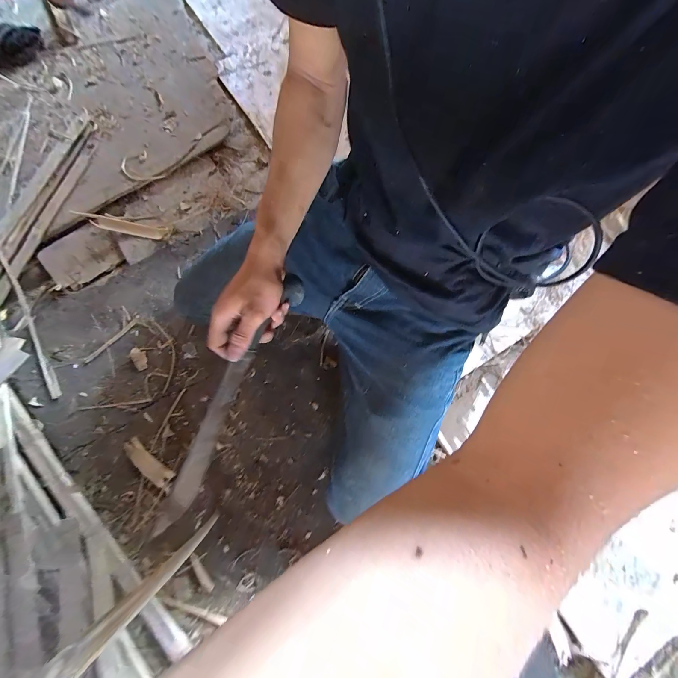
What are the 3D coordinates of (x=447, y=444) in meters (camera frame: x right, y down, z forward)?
(0.249, 0.243, 0.685)

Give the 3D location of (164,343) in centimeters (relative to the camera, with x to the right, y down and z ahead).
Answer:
(-43.0, 1.0, 73.4)

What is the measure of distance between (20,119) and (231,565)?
1340 mm

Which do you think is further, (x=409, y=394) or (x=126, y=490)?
(x=126, y=490)

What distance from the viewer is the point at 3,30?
0.917 metres

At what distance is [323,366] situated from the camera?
708mm

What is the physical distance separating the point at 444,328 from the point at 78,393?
0.832m

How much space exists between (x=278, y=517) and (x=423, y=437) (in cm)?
38.4

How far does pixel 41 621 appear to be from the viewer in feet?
1.784

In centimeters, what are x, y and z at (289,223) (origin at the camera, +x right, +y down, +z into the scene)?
(-6.3, -14.6, 37.9)

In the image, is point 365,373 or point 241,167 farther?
point 241,167

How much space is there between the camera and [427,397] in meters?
0.457

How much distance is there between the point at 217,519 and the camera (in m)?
0.641

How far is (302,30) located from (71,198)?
0.841 m

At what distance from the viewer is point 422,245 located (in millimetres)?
381

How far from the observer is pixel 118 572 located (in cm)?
62.1

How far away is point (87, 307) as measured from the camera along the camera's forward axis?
2.439 feet

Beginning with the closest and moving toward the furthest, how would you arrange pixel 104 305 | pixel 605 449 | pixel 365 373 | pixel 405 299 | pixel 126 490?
1. pixel 605 449
2. pixel 405 299
3. pixel 365 373
4. pixel 126 490
5. pixel 104 305

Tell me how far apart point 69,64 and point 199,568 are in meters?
1.469

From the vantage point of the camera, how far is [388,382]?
0.475 metres

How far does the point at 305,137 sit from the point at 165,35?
1047 mm

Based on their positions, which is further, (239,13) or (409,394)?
(239,13)

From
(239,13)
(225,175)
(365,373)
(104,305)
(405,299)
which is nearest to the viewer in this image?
(405,299)
